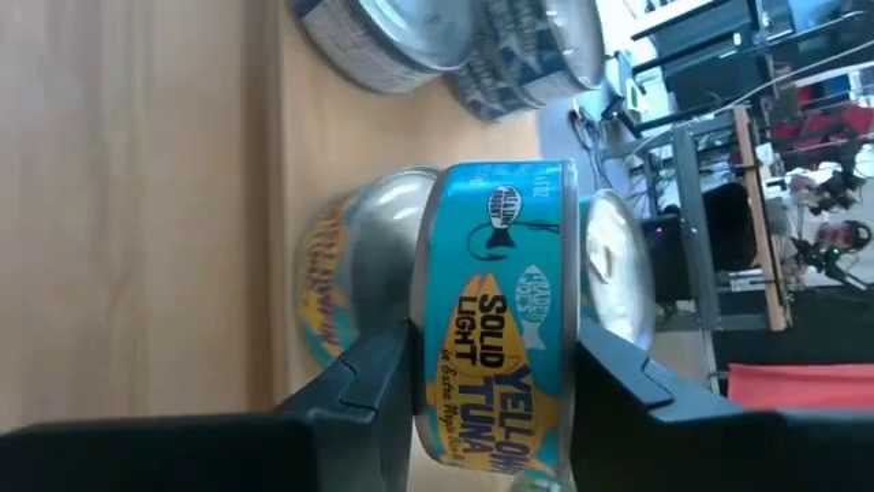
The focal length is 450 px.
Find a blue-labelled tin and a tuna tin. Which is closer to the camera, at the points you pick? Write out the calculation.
Blue-labelled tin: pixel (496, 278), depth ~ 8.5 cm
Tuna tin: pixel (392, 41), depth ~ 16.4 cm
Depths: 8.5 < 16.4
Answer: blue-labelled tin
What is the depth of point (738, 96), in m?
2.884
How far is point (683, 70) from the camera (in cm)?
315.3
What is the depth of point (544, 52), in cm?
21.0
